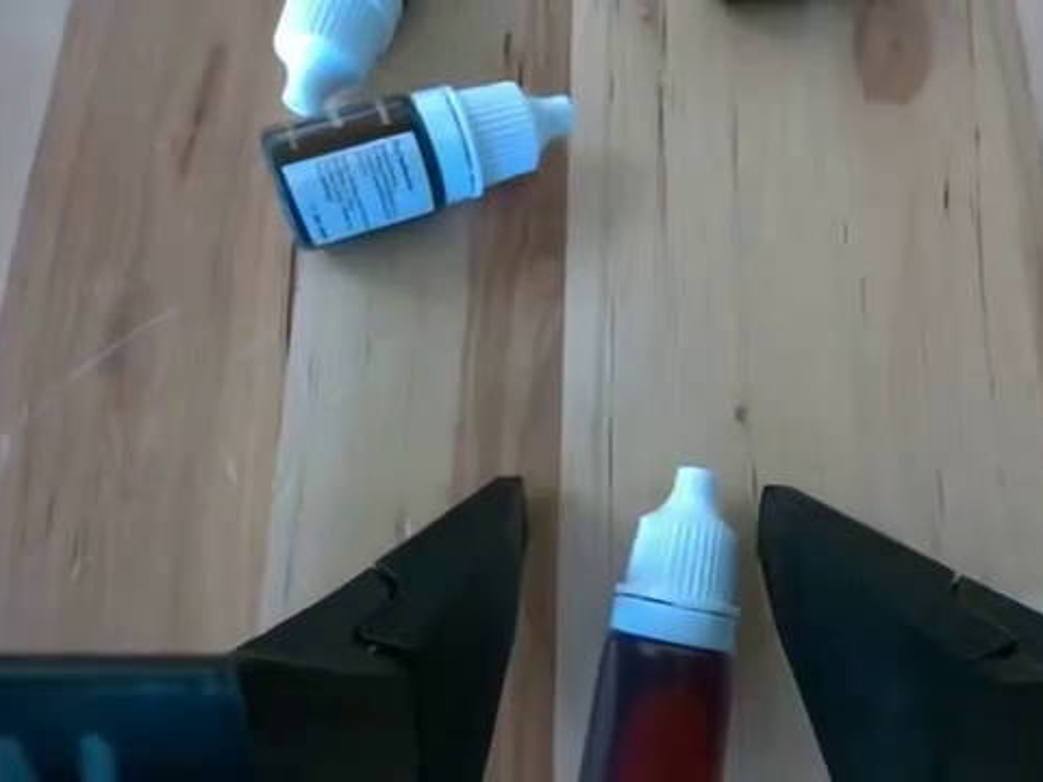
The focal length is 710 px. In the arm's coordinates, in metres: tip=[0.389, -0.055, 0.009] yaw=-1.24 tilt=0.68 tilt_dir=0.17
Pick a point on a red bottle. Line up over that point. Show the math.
Red bottle: pixel (663, 631)
Spot straight below the gripper: (654, 518)
Error right in the image: about 0.000 m
Error up in the image: about -0.017 m
Image right, in the arm's axes = (cos(yaw), sin(yaw)) = (cos(-1.24), sin(-1.24)) = (0.325, -0.946)
Image up, in the arm's axes = (-sin(yaw), cos(yaw)) = (0.946, 0.325)
Move = error right * image right + error up * image up = 0.000 * (0.325, -0.946) + (-0.017) * (0.946, 0.325) = (-0.016, -0.006) m
Goal = tip + move = (0.389, -0.055) + (-0.016, -0.006) = (0.373, -0.061) m
Distance to move = sqrt((-0.016)^2 + (-0.006)^2) = 0.017 m
Lined up before the move (within 0.02 m)? 0.017 < 0.02, so yes
